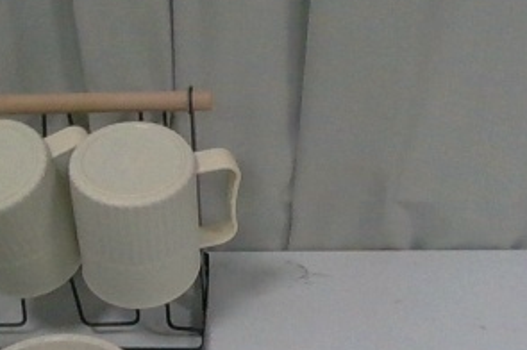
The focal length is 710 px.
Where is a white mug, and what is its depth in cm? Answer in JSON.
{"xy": [134, 172], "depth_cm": 41.7}
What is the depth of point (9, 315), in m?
0.550
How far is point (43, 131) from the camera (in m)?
0.495
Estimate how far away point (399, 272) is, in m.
0.601
